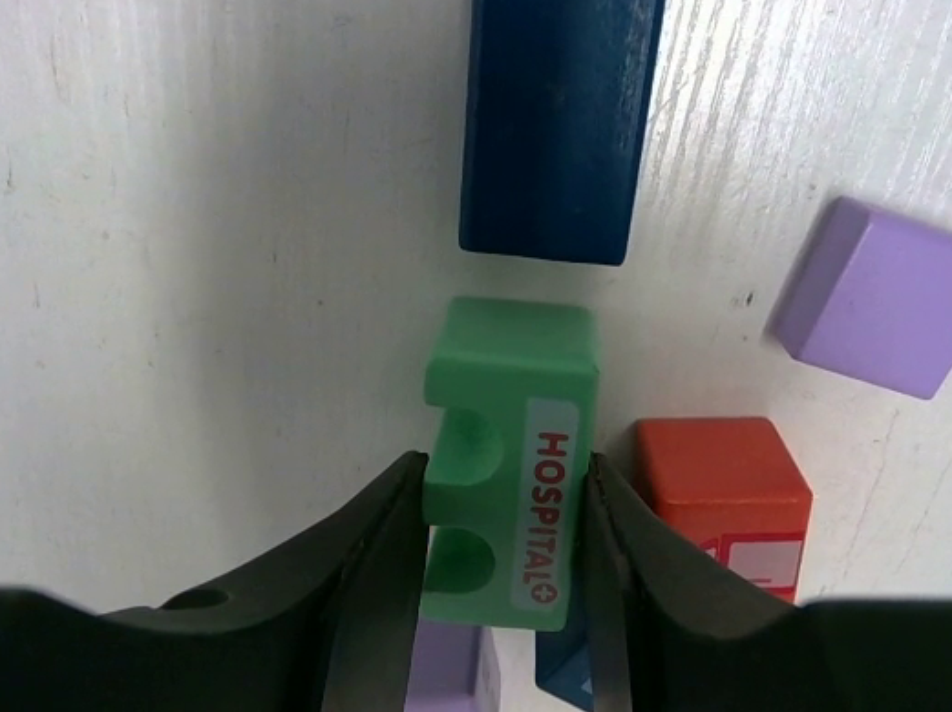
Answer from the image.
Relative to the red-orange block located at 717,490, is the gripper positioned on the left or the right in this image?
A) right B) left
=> B) left
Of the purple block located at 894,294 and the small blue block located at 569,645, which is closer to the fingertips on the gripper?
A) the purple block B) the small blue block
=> B) the small blue block
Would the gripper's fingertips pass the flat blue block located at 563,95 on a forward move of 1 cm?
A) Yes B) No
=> B) No
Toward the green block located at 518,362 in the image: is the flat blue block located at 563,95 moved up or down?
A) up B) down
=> B) down
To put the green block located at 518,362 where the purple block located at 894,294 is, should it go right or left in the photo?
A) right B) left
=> A) right
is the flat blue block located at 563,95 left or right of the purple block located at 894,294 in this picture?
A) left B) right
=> A) left
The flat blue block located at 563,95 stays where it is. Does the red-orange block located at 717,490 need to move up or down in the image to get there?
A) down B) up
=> B) up
